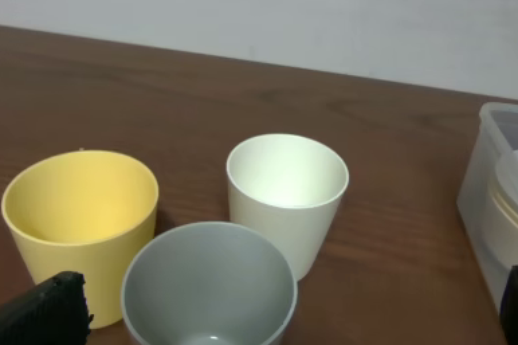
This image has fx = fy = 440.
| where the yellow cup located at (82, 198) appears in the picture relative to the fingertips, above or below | above |
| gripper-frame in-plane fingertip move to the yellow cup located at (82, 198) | left by 12.7 cm and down by 8.0 cm |
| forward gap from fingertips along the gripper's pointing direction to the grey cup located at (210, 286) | 10.9 cm |
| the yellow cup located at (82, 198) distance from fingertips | 21.5 cm |
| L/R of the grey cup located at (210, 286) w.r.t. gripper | left |
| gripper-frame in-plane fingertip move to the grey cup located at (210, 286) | left by 4.2 cm and down by 10.8 cm |
